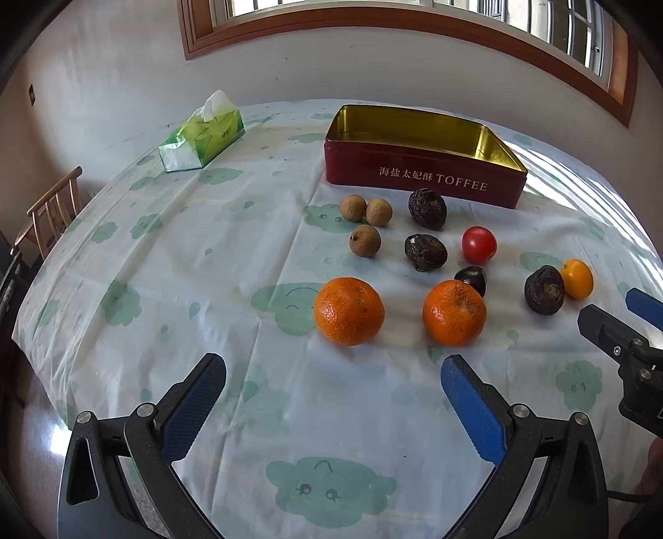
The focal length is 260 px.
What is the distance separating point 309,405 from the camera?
133 millimetres

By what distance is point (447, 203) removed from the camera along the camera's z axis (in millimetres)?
243

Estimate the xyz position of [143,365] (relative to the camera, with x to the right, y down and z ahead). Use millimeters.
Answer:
(-143, 64, 145)

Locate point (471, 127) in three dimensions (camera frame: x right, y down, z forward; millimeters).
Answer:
(223, -247, 315)

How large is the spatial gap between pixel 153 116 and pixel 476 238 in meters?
1.210

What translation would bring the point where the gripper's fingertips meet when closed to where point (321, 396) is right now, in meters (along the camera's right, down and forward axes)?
(-0.007, 0.032, 0.006)

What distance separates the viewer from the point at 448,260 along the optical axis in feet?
0.638

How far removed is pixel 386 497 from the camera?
0.097 meters

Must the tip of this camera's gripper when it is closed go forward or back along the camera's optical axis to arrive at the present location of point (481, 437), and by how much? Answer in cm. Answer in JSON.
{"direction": "back", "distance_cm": 6.6}

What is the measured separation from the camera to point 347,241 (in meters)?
0.211

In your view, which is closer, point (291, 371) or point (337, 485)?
point (337, 485)

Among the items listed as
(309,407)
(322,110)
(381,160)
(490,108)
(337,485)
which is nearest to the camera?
(337,485)

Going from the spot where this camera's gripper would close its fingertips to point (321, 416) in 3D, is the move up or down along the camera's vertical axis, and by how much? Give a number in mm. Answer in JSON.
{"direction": "down", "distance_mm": 42}

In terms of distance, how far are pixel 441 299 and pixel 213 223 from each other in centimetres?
22.1

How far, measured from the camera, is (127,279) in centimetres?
19.7

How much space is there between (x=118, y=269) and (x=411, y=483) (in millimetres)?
321

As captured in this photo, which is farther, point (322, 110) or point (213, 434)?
point (322, 110)

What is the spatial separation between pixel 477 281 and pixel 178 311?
0.224 m

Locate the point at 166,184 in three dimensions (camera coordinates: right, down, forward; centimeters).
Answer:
(-25.7, -14.8, 31.1)

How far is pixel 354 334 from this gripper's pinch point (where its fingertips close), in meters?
0.013

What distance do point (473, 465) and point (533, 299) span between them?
129mm

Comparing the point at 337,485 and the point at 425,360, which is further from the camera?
the point at 425,360

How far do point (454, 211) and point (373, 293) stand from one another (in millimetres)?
154

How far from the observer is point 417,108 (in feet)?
1.538

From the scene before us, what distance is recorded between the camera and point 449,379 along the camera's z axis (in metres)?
0.098

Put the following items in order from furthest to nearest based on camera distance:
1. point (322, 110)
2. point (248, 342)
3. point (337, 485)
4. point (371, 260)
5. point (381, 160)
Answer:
1. point (322, 110)
2. point (381, 160)
3. point (371, 260)
4. point (248, 342)
5. point (337, 485)

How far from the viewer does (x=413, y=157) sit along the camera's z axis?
0.730 ft
